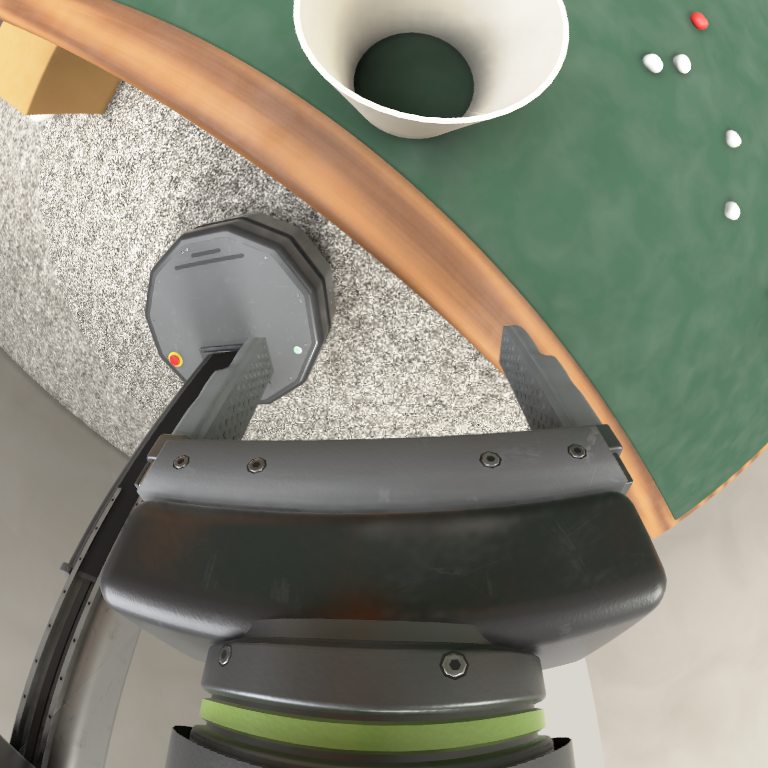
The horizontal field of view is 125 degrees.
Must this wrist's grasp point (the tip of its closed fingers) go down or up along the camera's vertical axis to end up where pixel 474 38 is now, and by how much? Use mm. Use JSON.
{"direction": "up", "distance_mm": 196}

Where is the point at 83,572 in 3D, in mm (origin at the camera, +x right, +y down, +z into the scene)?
(-426, 267, 320)

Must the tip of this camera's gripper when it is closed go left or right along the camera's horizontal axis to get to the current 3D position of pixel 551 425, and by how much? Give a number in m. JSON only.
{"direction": "right", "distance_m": 0.054}

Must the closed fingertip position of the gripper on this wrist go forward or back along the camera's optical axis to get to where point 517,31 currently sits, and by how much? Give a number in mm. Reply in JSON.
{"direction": "back", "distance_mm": 62}

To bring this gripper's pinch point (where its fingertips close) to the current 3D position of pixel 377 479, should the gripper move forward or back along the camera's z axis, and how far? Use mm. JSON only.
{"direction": "back", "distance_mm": 95}

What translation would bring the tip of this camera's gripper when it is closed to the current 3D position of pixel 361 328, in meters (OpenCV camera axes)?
(-0.071, -0.159, 0.946)

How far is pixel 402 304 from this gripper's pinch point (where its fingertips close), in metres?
0.928

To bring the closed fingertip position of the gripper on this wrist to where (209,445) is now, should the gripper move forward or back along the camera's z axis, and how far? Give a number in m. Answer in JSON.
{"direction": "back", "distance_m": 0.084}

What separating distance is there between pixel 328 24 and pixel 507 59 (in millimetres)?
95

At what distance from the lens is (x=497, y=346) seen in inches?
12.14

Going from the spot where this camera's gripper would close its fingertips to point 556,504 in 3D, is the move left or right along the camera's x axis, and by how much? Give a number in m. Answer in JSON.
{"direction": "right", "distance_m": 0.033}

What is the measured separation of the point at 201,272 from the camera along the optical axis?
0.741 metres

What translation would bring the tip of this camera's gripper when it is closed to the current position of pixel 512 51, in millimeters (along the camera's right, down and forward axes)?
(66, -155, -48)

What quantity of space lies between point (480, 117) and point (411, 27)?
0.155 m

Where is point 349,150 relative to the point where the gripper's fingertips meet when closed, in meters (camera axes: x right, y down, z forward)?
(-0.025, -0.155, 0.056)

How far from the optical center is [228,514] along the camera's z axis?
6.1 cm

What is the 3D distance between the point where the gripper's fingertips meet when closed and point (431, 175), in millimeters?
150

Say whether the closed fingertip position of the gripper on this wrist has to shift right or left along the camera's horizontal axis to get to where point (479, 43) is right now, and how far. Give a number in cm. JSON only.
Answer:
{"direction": "right", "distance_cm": 5.9}

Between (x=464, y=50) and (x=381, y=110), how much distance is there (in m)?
0.154

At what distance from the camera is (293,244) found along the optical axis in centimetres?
79.7
